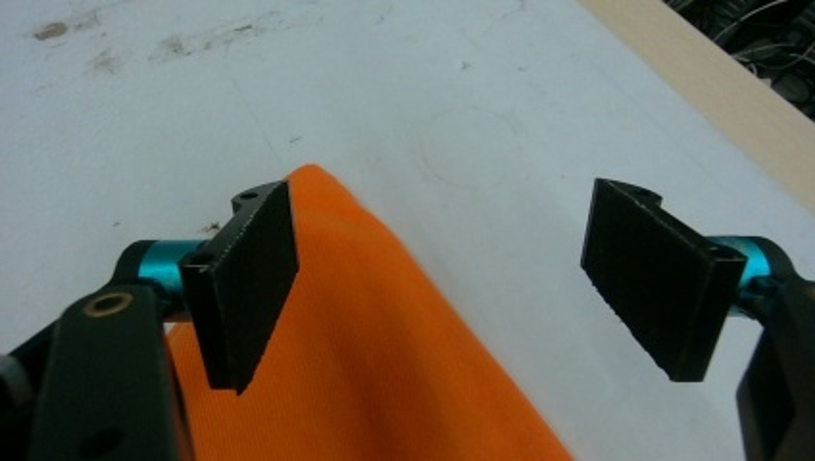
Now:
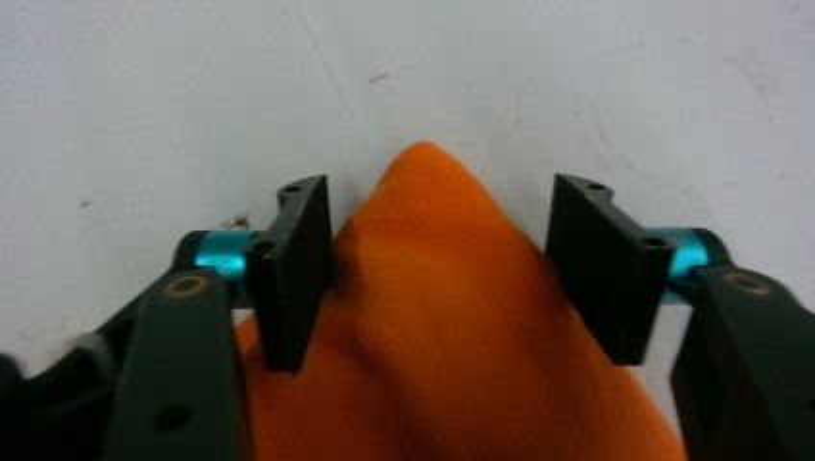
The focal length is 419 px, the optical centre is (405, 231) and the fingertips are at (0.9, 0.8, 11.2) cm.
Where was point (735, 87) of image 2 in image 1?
[502, 131]
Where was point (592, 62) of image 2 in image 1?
[422, 122]
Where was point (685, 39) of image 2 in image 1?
[474, 106]
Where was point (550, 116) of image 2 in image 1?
[396, 154]
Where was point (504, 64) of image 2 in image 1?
[370, 126]
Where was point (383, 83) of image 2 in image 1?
[298, 143]
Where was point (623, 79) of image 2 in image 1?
[439, 130]
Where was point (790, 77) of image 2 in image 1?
[532, 124]
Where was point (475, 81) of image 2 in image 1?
[353, 137]
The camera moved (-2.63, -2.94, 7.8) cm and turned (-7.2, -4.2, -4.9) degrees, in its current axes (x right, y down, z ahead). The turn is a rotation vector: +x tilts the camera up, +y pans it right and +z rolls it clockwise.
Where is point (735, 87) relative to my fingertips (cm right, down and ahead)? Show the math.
Same point in image 1: (502, 131)
Lens distortion: small
Without the rotation = (502, 131) rotated by (7.2, 4.2, 4.9) degrees = (551, 81)
Parallax in x = 551 − 735 = -184 px
Pixels from centre = 551 − 405 = 146 px
Depth = (focal length × move right − pixels from centre × move ahead) / parallax = (419 × (-2.63) − 146 × 7.8) / (-184) = (-1101.97 − 1138.8) / (-184) = -2240.77 / (-184) = 12.2 cm
Right of the camera = (x − centre x) × depth / focal length = (735 − 405) × 12.2 / 419 = 9.6 cm
Down from the camera = (y − centre y) × depth / focal length = (87 − 231) × 12.2 / 419 = -4.2 cm
Offset = (right, down, depth) − fingertips = (9.6, -4.2, 12.2) − (0.9, 0.8, 11.2) = (8.7, -5.0, 1.0) cm
Between the fingers? no
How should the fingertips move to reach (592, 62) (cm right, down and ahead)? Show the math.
Same point in image 1: (422, 122)
Lens distortion: small
Without the rotation = (422, 122) rotated by (7.2, 4.2, 4.9) degrees = (466, 66)
Parallax in x = 466 − 592 = -126 px
Pixels from centre = 466 − 405 = 61 px
Depth = (focal length × move right − pixels from centre × move ahead) / parallax = (419 × (-2.63) − 61 × 7.8) / (-126) = (-1101.97 − 475.8) / (-126) = -1577.77 / (-126) = 12.5 cm
Right of the camera = (x − centre x) × depth / focal length = (592 − 405) × 12.5 / 419 = 5.6 cm
Down from the camera = (y − centre y) × depth / focal length = (62 − 231) × 12.5 / 419 = -5.0 cm
Offset = (right, down, depth) − fingertips = (5.6, -5.0, 12.5) − (0.9, 0.8, 11.2) = (4.7, -5.8, 1.3) cm
Between the fingers? no
